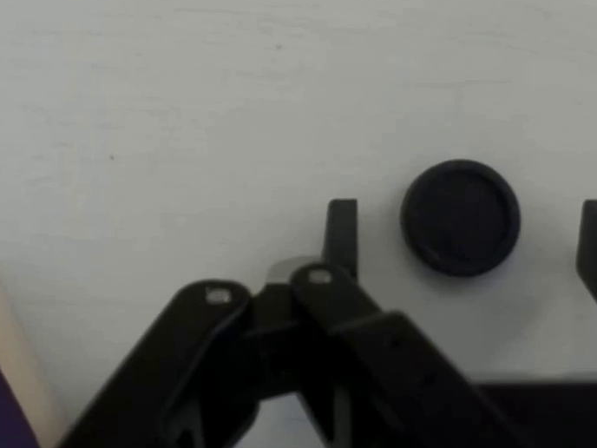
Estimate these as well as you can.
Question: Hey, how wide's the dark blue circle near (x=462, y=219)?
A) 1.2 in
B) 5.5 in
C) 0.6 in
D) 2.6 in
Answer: A) 1.2 in

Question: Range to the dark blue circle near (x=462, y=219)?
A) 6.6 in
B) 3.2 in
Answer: A) 6.6 in

